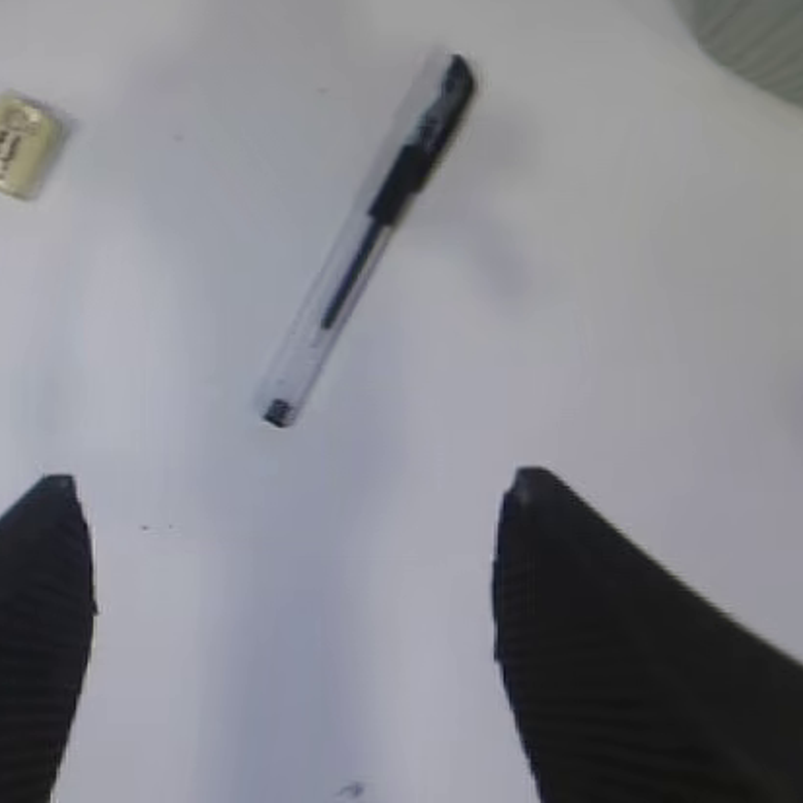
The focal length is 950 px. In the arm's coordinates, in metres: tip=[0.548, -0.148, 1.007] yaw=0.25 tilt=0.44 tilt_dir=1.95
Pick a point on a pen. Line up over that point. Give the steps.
Pen: at (407, 172)
Where the gripper would land: (314, 380)
Gap right in the picture ~ 0.035 m
Gap up in the picture ~ 0.075 m
Picture right, in the arm's axes = (cos(yaw), sin(yaw)) = (cos(0.25), sin(0.25)) = (0.969, 0.247)
Picture up, in the arm's axes = (-sin(yaw), cos(yaw)) = (-0.247, 0.969)
Move = gap right * picture right + gap up * picture up = 0.035 * (0.969, 0.247) + 0.075 * (-0.247, 0.969) = (0.015, 0.081) m
New position = tip + move = (0.548, -0.148) + (0.015, 0.081) = (0.563, -0.067) m
Length of the move = sqrt(0.015**2 + 0.081**2) = 0.082 m
Lined up to begin with (within 0.02 m)? 0.082 >= 0.02, so no
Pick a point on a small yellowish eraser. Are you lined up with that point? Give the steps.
Small yellowish eraser: at (14, 150)
Where the gripper would land: (314, 380)
Gap right in the picture ~ -0.107 m
Gap up in the picture ~ 0.083 m
Picture right, in the arm's axes = (cos(yaw), sin(yaw)) = (cos(0.25), sin(0.25)) = (0.969, 0.247)
Picture up, in the arm's axes = (-sin(yaw), cos(yaw)) = (-0.247, 0.969)
Move = gap right * picture right + gap up * picture up = -0.107 * (0.969, 0.247) + 0.083 * (-0.247, 0.969) = (-0.124, 0.054) m
New position = tip + move = (0.548, -0.148) + (-0.124, 0.054) = (0.424, -0.094) m
Length of the move = sqrt((-0.124)**2 + 0.054**2) = 0.135 m
Lined up (within 0.02 m)? 0.135 >= 0.02, so no
